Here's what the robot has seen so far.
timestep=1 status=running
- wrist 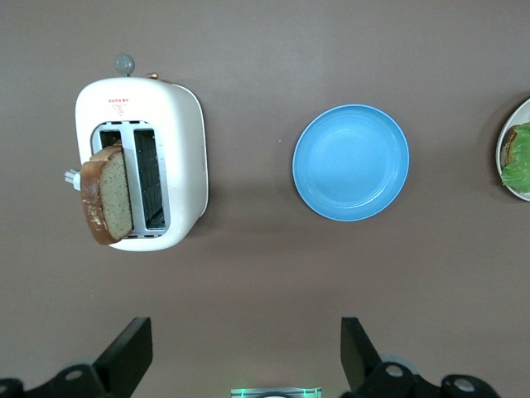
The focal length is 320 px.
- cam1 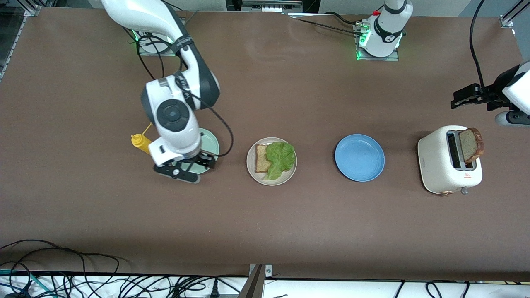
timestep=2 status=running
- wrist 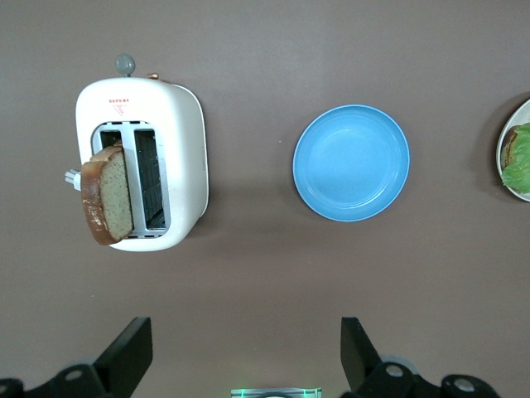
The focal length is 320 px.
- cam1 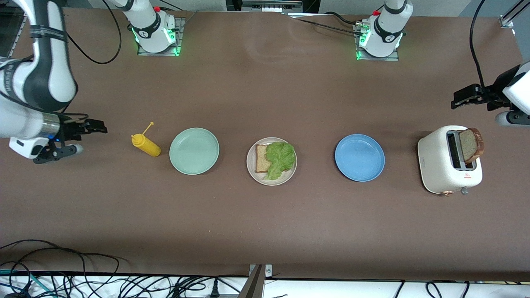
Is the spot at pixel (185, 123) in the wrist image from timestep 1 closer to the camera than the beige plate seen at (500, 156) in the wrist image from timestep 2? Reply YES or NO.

YES

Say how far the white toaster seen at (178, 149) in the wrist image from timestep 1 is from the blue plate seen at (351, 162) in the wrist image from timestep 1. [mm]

302

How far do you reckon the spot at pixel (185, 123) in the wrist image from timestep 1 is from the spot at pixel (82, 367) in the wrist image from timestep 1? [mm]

356

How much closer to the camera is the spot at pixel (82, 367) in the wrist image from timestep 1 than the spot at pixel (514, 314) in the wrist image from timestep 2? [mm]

538

